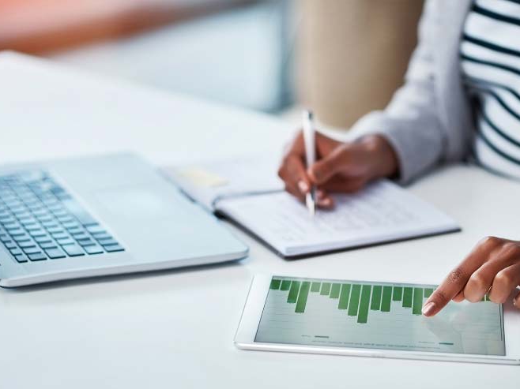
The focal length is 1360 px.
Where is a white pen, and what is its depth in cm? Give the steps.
Pixel: (310, 155)
Edges: (308, 110), (311, 215)
Size in the image = √((311 - 308)² + (215 - 110)²) = 105 px
True size ≈ 10.3 cm
Depth = focal length × true size / size in the image = 1360 × 10.3 / 105 = 133.4 cm
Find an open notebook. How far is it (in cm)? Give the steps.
Pixel: (295, 221)
Edges: (164, 171), (456, 230)
Size in the image = √((456 - 164)² + (230 - 171)²) = 298 px
True size ≈ 28.0 cm
Depth = focal length × true size / size in the image = 1360 × 28.0 / 298 = 127.8 cm
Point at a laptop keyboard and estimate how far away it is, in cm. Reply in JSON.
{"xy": [42, 219], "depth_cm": 120.9}
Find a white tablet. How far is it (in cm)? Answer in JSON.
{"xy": [374, 322], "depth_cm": 107.4}
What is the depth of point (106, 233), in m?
1.187
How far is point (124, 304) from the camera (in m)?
1.104
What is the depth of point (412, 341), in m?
1.049
